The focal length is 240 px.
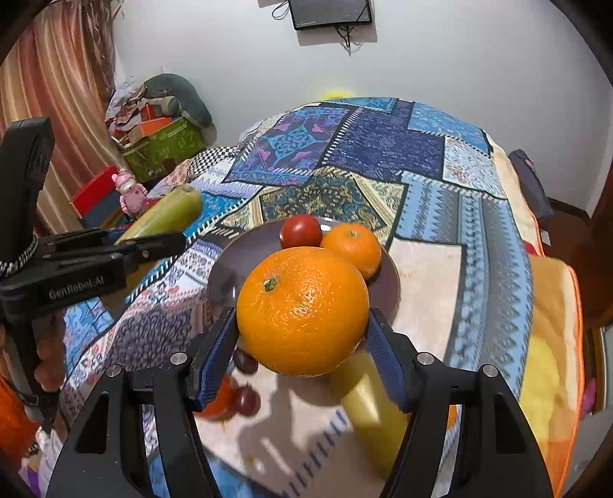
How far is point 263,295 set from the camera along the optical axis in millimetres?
99

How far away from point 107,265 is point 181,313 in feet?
0.510

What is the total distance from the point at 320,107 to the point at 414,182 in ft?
1.056

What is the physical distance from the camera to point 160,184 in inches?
37.63

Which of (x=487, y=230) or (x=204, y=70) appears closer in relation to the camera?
(x=487, y=230)

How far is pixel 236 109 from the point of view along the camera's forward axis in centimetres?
128.4

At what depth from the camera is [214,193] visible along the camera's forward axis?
439 millimetres

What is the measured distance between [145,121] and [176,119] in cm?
24.2

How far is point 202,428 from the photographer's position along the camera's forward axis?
0.142 meters

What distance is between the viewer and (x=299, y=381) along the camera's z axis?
6.85 inches

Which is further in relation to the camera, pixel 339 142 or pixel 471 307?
pixel 339 142

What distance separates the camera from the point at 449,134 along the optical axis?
14.37 inches

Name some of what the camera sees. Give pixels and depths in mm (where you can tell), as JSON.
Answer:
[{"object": "banana", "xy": [165, 218], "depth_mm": 158}, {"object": "orange fruit", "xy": [220, 402]}]

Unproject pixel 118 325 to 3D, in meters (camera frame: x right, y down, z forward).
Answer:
(-0.220, 0.087, 0.218)

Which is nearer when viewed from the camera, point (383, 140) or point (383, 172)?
point (383, 172)

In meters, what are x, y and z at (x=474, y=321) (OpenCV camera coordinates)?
(0.157, 0.061, 0.163)

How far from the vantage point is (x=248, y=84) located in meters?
1.135

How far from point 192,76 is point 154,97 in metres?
0.298
